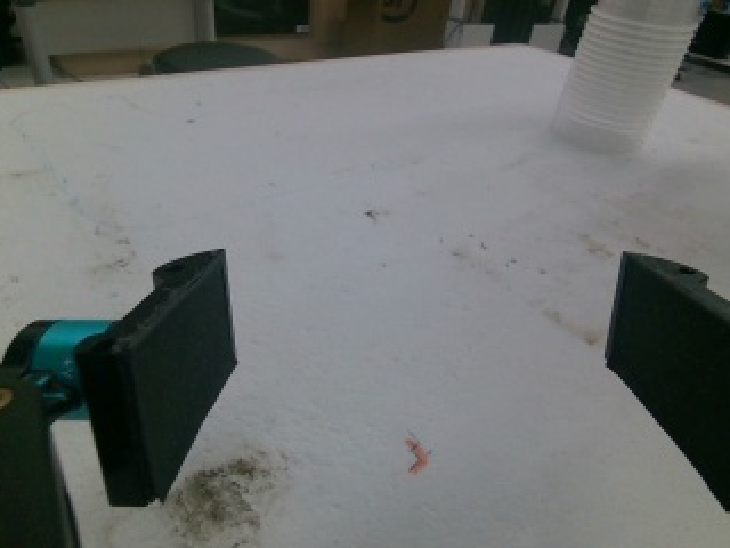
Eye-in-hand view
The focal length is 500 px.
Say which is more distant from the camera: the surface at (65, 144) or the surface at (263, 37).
the surface at (263, 37)
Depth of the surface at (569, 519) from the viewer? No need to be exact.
approximately 13 cm
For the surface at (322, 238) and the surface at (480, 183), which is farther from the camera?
the surface at (480, 183)
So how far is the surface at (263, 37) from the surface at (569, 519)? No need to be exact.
approximately 259 cm
